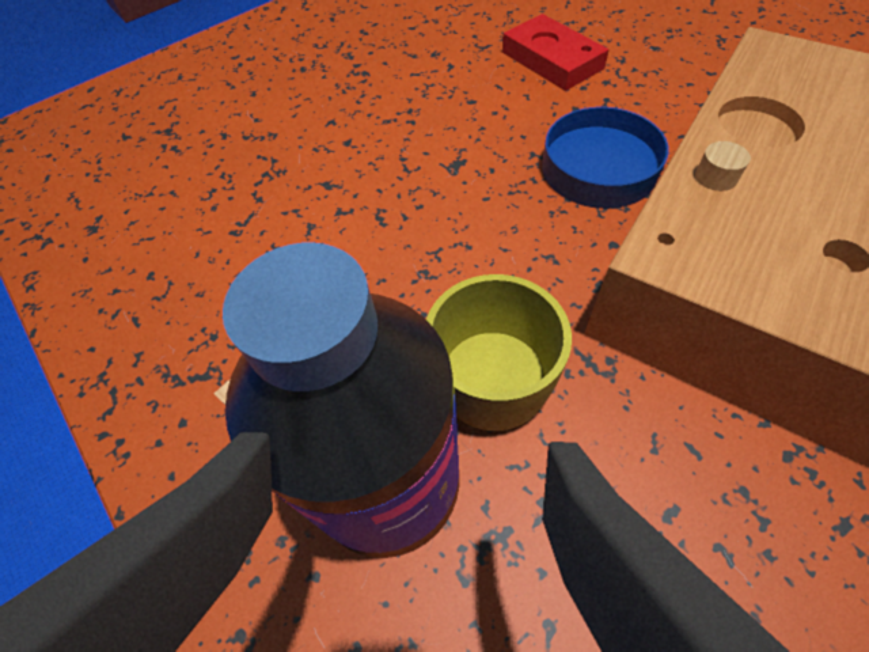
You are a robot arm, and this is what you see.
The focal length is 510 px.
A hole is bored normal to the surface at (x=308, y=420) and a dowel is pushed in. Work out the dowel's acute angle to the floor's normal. 56 deg
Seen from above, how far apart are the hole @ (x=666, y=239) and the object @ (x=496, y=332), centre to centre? 3.2 in
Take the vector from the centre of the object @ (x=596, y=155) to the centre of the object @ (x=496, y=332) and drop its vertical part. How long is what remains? 6.3 in
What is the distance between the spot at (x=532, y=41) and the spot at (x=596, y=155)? 4.8 in
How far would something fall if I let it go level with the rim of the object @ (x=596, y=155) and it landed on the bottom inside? 0.5 in
